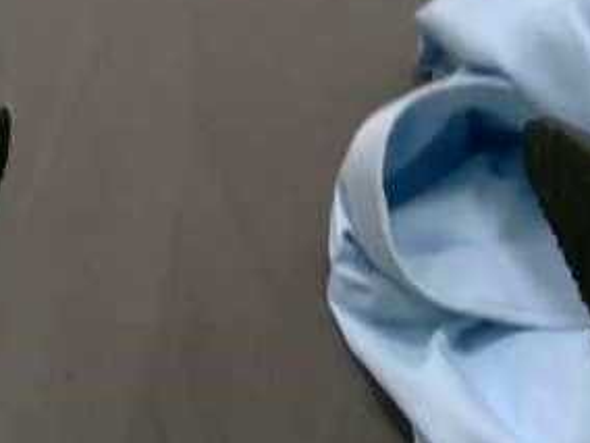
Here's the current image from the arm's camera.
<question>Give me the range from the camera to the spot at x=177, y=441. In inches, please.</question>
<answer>approximately 10.9 in</answer>
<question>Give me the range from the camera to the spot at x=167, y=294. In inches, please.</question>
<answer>approximately 12.6 in</answer>
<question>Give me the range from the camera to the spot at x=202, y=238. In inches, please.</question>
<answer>approximately 13.7 in</answer>
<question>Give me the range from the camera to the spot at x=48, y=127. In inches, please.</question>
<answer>approximately 14.7 in</answer>
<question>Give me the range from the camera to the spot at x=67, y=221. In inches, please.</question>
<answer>approximately 13.1 in</answer>
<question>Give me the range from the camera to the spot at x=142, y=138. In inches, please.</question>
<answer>approximately 15.1 in</answer>
